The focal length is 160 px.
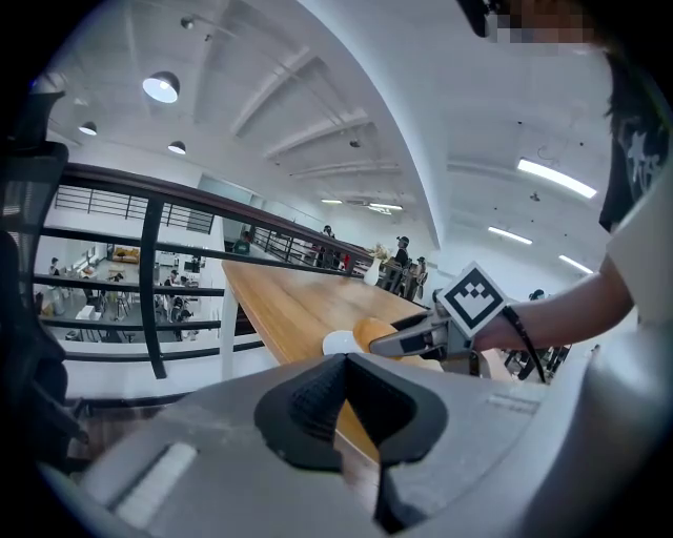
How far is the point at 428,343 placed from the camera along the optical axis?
0.18m

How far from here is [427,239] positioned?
4871mm

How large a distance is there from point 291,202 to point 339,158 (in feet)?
9.61

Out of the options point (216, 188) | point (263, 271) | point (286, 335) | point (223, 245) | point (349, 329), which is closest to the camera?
point (286, 335)

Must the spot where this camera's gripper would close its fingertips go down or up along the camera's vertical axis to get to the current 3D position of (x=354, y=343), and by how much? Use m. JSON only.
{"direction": "down", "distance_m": 0.094}

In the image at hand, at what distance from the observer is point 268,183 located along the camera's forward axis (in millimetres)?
5228

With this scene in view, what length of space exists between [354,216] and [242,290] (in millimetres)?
5779

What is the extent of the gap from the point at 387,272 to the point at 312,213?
4897 millimetres

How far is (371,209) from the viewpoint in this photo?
5538 mm

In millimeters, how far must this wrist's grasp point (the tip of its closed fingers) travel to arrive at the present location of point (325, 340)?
188

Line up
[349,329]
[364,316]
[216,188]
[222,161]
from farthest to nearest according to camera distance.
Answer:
[216,188]
[222,161]
[364,316]
[349,329]

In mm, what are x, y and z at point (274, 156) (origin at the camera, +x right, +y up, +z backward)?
(-2205, 3979, -4560)

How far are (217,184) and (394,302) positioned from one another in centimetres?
655.9

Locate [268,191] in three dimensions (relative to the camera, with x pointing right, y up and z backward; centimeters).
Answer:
(-265.7, 301.1, -536.2)

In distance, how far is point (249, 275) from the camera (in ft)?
1.60

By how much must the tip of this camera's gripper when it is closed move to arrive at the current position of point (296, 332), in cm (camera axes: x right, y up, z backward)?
(-9.0, -6.4, -17.7)

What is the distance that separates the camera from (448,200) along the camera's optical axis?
3.54 m

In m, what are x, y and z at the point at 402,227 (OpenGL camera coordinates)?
(2.198, 1.527, -5.221)

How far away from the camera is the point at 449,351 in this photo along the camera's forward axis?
15.5 cm

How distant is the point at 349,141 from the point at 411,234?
11.477 ft

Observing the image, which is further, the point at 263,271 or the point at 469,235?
the point at 469,235

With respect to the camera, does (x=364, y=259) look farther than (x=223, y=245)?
No

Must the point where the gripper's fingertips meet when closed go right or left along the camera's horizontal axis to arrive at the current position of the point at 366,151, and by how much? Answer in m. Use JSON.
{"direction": "right", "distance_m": 0.647}

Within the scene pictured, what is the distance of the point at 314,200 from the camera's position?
620.3 centimetres

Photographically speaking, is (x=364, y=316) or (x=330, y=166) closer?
(x=364, y=316)

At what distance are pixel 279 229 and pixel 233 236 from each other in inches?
226.65

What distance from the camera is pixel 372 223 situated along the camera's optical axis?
17.984ft
